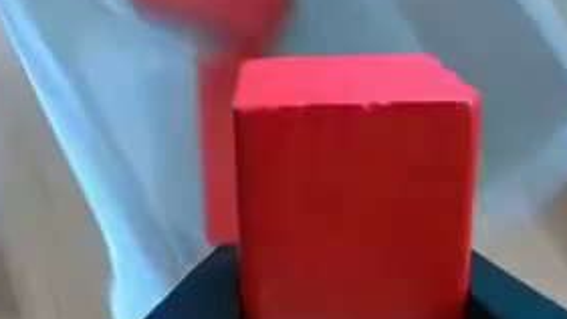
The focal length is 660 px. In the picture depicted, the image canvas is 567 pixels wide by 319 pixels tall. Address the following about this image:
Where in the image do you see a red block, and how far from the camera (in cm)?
(354,200), 7.9 cm

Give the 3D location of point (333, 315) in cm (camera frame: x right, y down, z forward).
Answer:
(0.6, 2.0, 8.3)

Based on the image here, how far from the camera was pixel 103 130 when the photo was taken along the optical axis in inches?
10.29

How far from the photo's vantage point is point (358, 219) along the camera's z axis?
8.0 centimetres

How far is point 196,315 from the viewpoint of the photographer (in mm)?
79

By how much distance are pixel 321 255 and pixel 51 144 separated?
20.8cm

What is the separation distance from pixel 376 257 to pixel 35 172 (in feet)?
0.694

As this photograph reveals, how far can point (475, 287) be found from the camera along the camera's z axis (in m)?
0.087

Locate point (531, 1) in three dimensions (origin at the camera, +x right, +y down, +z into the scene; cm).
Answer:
(9.8, -6.3, 26.0)

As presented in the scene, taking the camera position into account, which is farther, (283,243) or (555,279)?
(555,279)

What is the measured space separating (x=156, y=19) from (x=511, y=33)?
0.466ft

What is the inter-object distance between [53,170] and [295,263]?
0.664ft

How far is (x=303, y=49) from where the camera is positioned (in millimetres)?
259

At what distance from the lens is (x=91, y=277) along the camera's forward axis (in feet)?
0.822

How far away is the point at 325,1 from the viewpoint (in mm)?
264

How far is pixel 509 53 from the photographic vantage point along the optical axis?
0.255 m

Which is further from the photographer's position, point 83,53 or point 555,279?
point 83,53
